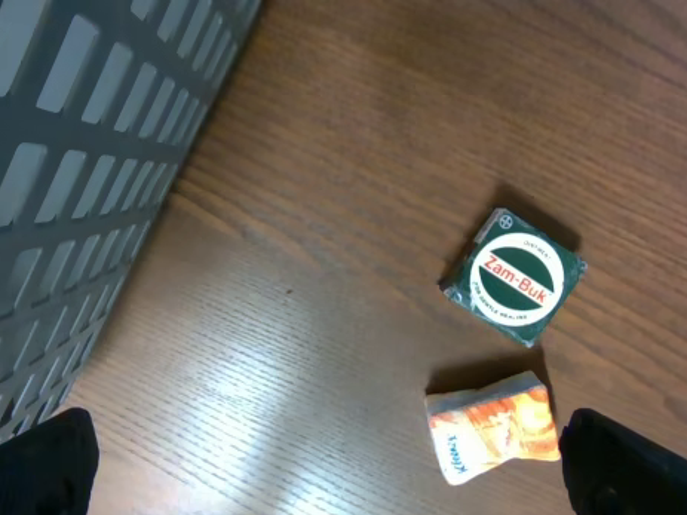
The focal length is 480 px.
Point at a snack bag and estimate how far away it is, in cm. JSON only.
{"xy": [490, 422], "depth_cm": 28.8}
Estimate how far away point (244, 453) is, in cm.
33.8
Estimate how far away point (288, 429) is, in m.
0.334
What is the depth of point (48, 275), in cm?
19.5
